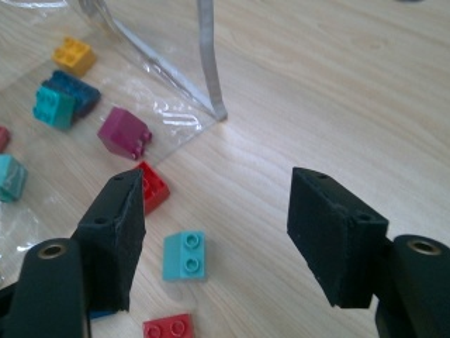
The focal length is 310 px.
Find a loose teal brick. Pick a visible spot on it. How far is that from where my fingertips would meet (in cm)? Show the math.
Where the fingertips would meet: pixel (214, 187), depth ≈ 11.2 cm
Loose teal brick: pixel (187, 254), depth ≈ 20.9 cm
Forward = object depth - fingertip depth = 20.9 - 11.2 = 9.7 cm
Right of the fingertips ≈ -1.1 cm
Down from the fingertips ≈ 5.2 cm
Straight-line distance = sqrt(forward^2 + right^2 + down^2) = sqrt(9.7^2 + (-1.1)^2 + 5.2^2) = 11.1 cm
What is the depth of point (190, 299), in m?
0.224
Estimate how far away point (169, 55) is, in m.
0.333
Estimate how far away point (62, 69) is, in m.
0.331
